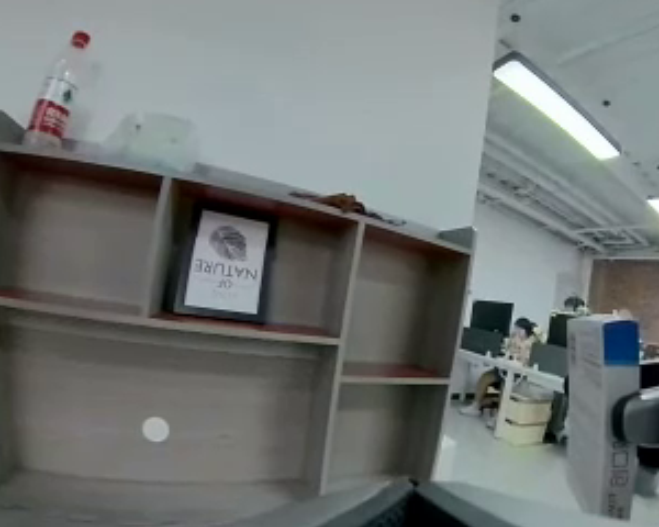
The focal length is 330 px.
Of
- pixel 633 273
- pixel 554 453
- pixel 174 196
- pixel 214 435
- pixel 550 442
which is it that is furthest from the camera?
pixel 633 273

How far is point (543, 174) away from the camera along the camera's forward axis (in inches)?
117.54

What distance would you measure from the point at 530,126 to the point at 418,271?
2614 mm

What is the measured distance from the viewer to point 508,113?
2.438m

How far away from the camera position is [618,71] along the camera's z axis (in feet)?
5.148

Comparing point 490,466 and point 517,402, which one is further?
point 517,402

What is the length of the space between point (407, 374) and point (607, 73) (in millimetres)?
2489

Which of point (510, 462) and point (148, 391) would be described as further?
point (510, 462)

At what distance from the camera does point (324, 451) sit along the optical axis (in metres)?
0.544

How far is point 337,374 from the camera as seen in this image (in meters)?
0.553

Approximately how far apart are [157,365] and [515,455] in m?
2.814

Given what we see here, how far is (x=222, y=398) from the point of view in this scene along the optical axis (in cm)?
61.6

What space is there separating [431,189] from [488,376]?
3204 millimetres

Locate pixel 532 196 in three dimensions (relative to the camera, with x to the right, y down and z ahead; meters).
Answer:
(2.473, -0.917, 3.635)

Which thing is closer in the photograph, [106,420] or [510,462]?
[106,420]

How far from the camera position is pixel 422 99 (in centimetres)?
77.8

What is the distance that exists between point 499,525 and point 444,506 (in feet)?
0.068

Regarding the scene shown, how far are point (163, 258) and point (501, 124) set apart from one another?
9.744ft

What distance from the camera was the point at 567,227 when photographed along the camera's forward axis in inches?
154.13

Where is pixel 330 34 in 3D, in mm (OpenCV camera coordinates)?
(-16, -526, 708)

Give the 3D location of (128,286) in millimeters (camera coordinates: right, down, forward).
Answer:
(-361, 32, 573)

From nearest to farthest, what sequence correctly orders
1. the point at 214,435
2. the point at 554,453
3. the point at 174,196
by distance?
the point at 174,196
the point at 214,435
the point at 554,453

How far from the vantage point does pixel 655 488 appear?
1.354 metres
